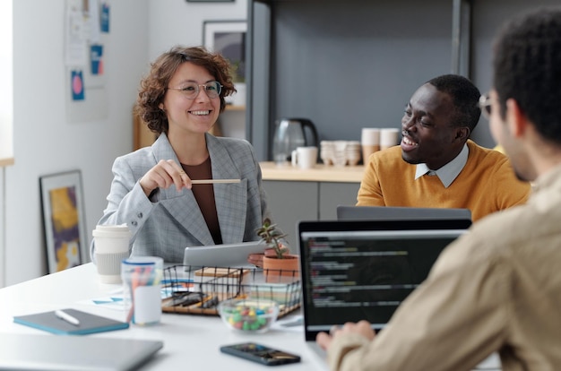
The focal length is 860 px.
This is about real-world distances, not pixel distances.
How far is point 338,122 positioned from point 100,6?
155 cm

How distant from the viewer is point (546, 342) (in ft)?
3.63

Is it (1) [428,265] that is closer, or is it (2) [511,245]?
(2) [511,245]

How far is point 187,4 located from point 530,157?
4.44 metres

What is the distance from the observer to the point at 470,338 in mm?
1112

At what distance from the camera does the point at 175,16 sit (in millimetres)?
5453

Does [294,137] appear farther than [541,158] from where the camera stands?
Yes

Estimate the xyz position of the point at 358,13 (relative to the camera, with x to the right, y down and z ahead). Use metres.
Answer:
(0.41, -0.91, 4.58)

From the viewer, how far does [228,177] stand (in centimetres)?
283

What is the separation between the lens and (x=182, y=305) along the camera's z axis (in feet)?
6.40

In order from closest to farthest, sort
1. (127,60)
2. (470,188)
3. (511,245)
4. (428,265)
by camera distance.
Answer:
1. (511,245)
2. (428,265)
3. (470,188)
4. (127,60)

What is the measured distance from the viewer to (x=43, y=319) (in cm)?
183

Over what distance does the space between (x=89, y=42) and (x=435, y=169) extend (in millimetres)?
2843

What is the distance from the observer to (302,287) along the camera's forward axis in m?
1.63

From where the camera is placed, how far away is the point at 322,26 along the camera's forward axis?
465cm

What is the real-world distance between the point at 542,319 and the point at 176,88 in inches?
77.5

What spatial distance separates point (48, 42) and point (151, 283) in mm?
2991

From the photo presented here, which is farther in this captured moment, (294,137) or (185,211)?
(294,137)

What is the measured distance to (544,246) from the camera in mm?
1070

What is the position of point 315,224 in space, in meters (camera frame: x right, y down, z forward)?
(0.07, 0.07, 1.64)

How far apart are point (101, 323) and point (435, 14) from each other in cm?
314

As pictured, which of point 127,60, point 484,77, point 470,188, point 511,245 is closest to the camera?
point 511,245

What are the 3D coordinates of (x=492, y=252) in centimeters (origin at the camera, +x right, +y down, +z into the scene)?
(26, 8, 107)
